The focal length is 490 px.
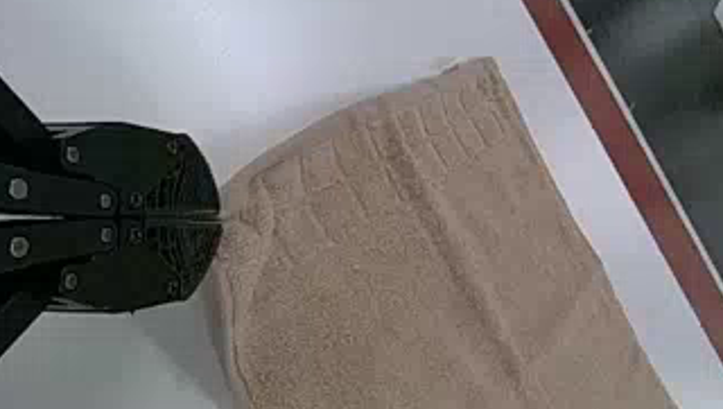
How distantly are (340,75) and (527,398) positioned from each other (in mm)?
258

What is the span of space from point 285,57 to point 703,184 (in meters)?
3.85

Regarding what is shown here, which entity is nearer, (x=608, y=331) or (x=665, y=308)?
(x=608, y=331)

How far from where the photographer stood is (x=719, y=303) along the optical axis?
2809 millimetres

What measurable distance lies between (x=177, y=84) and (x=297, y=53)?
86 millimetres

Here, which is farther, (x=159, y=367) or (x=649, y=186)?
(x=649, y=186)

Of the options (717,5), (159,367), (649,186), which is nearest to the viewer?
(159,367)

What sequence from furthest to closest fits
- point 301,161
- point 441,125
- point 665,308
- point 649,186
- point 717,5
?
point 717,5 → point 649,186 → point 665,308 → point 441,125 → point 301,161

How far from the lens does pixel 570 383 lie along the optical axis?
366 millimetres

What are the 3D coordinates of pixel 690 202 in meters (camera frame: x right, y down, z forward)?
(2.101, -0.015, 3.007)

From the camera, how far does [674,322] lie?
0.51m

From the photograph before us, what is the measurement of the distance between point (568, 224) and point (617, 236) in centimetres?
10.3

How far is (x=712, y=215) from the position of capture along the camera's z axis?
322.0 centimetres

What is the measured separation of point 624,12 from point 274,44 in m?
3.79

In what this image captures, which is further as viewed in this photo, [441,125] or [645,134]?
[645,134]

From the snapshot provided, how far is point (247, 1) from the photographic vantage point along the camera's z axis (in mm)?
310

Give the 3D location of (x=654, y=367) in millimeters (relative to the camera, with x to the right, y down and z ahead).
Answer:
(287, 159, 459)

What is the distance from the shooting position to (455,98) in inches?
15.56

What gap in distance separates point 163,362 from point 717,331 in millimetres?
3306

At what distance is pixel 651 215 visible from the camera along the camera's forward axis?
2.57 metres

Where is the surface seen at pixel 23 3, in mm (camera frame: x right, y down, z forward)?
(-156, -93, 234)

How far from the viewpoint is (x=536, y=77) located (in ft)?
1.60

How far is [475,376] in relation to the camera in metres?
0.31
